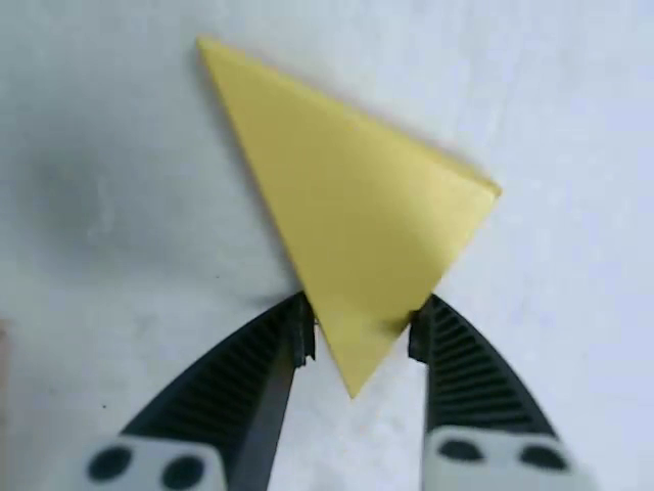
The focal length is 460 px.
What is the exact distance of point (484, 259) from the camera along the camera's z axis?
12.3 centimetres

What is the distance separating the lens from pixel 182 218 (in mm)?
120

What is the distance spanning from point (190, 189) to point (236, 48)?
0.036 metres

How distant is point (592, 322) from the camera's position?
12.8 cm

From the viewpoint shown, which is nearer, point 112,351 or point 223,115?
point 223,115

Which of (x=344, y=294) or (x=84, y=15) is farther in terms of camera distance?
(x=344, y=294)

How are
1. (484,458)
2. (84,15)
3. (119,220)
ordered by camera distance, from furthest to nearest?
1. (119,220)
2. (84,15)
3. (484,458)

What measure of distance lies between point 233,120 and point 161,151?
2.0cm

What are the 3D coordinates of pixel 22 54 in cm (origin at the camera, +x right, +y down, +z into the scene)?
(-7.0, -4.2, 10.2)

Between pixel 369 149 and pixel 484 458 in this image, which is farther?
pixel 369 149

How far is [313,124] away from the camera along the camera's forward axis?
10.6 cm

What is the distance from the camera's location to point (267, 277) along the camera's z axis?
0.415ft

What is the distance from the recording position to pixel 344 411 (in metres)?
0.150

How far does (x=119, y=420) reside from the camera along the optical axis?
0.151 meters

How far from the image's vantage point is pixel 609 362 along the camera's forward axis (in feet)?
0.440

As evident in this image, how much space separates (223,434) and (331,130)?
0.068 meters

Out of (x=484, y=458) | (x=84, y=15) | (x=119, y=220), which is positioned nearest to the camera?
(x=484, y=458)

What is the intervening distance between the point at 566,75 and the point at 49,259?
13.9 cm

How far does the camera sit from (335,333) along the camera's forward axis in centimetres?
12.9

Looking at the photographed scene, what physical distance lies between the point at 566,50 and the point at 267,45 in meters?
0.066

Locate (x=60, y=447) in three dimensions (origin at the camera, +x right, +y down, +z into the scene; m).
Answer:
(-0.094, 0.068, 0.156)

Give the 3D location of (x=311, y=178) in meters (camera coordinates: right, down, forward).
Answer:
(-0.006, -0.016, 0.111)

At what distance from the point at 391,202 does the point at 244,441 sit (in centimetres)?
6.3
